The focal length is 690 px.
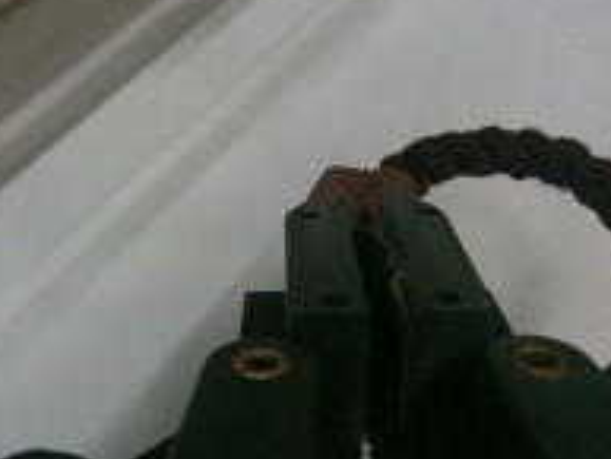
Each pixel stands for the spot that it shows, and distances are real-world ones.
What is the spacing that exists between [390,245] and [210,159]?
10.9 cm

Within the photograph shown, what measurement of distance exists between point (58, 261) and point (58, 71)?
4.8 centimetres

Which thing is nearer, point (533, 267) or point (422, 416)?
point (422, 416)

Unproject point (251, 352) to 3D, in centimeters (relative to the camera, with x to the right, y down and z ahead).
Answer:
(-0.6, 1.3, 7.3)

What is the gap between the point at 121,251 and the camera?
0.579 ft

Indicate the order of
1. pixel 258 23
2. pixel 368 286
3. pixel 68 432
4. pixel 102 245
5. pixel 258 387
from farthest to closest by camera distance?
pixel 258 23 > pixel 102 245 > pixel 68 432 > pixel 368 286 > pixel 258 387

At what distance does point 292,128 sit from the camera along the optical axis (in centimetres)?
19.5

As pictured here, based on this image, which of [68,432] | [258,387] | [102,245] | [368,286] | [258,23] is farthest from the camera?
[258,23]

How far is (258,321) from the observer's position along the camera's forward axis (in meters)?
0.089

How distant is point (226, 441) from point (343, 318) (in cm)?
2.1

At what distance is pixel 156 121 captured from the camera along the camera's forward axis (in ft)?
0.646

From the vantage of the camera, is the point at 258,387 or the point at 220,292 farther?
the point at 220,292

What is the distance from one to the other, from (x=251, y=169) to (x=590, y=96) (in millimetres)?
100

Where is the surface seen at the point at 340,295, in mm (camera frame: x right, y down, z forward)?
(4, 8, 79)

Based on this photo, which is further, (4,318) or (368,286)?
(4,318)

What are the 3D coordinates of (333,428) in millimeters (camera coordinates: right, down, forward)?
(3, 23, 79)

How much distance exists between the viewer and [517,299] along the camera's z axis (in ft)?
0.554

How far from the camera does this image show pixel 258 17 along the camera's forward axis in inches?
8.53

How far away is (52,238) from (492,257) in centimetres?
11.4

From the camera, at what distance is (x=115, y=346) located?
0.164 meters

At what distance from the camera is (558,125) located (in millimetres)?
194

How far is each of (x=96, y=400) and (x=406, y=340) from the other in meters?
0.103

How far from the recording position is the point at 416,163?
4.00 inches
